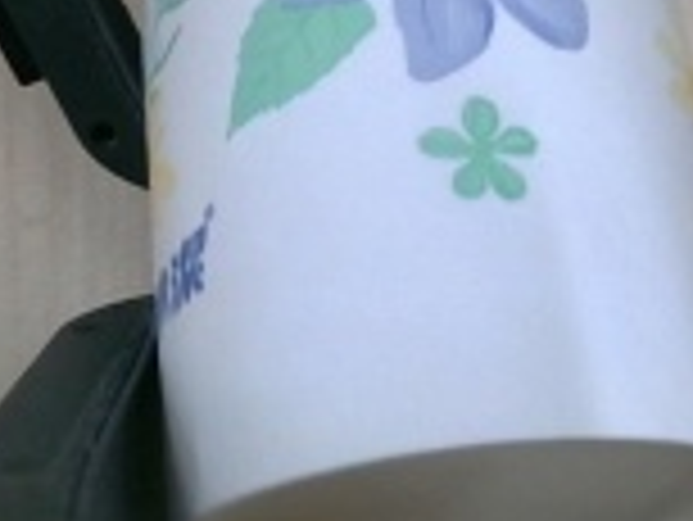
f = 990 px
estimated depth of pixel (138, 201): 18 cm
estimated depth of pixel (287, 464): 6 cm
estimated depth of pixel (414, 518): 7 cm
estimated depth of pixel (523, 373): 6 cm
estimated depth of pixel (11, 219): 18 cm
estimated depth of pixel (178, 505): 7 cm
